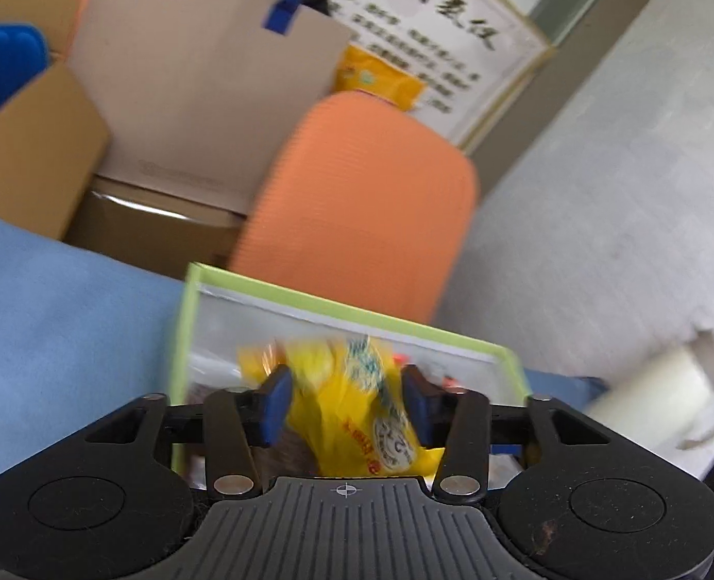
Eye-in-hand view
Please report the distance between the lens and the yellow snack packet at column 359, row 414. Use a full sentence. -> The depth of the yellow snack packet at column 359, row 414 is 13.3 centimetres.
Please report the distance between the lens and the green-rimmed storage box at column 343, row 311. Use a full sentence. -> The depth of the green-rimmed storage box at column 343, row 311 is 25.6 centimetres.
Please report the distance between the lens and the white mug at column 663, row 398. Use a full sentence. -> The depth of the white mug at column 663, row 398 is 40.7 centimetres.
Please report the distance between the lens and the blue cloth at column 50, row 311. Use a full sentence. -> The depth of the blue cloth at column 50, row 311 is 20.7 centimetres.
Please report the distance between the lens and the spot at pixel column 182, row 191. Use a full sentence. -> The depth of the spot at pixel column 182, row 191 is 60.3 centimetres.
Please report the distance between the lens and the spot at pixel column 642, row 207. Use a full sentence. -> The depth of the spot at pixel column 642, row 207 is 61.7 centimetres.
